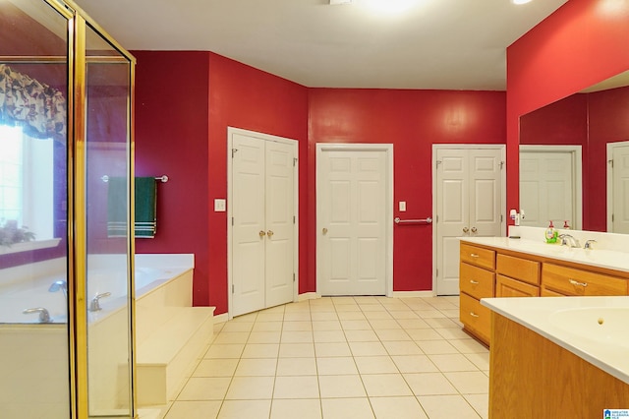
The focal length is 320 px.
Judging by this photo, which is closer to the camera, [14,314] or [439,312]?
[14,314]

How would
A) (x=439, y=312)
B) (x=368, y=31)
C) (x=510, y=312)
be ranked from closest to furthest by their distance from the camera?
(x=510, y=312) < (x=368, y=31) < (x=439, y=312)

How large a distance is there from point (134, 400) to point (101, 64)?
5.48 ft

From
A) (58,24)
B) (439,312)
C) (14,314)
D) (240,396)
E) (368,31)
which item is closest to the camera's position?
(58,24)

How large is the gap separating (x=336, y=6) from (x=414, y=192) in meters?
2.38

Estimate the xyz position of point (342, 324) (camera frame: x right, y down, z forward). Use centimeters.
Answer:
(28, 113, 313)

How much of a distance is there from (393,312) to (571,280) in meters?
1.96

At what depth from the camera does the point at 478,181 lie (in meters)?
4.08

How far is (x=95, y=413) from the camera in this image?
4.63 feet

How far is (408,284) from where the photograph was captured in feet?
13.4

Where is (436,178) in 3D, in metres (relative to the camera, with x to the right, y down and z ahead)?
(1.57, -0.40, 4.08)

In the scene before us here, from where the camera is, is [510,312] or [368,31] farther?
[368,31]

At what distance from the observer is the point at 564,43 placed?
7.79 ft

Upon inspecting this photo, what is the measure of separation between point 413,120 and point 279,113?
1714 mm

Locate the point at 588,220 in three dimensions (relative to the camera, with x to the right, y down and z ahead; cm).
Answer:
(189, 8, 220)

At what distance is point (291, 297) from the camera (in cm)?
385

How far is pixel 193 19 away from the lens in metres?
2.57

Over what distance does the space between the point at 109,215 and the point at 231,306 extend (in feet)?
6.17

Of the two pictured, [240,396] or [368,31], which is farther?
[368,31]

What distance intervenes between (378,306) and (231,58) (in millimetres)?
3144

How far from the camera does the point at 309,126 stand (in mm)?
4047

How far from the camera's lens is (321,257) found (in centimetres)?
406

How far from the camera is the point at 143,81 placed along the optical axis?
308 centimetres
